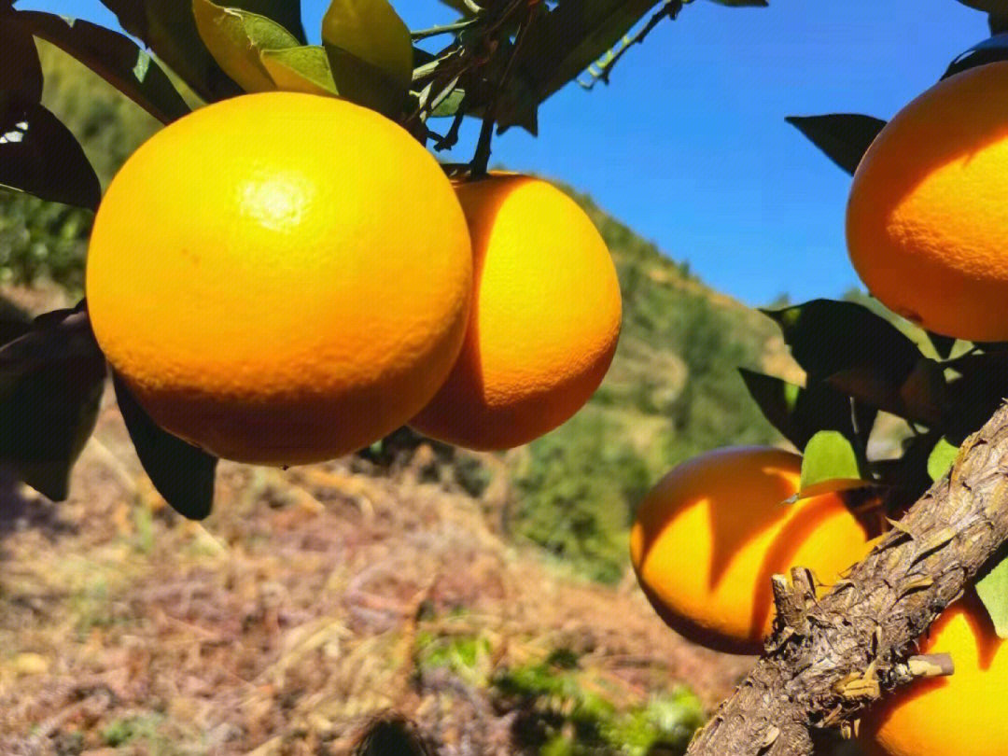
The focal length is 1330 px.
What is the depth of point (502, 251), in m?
0.290
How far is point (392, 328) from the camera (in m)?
0.252
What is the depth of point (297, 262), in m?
0.245
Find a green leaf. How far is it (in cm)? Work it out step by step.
Position in the image: (112, 62)
Edges: (20, 11), (189, 110)
Span in the image = √((189 - 20)² + (110 - 11)²) = 196 px
Real span ≈ 4.5 cm
Depth = focal length × real span / span in the image = 1330 × 4.5 / 196 = 30.5 cm
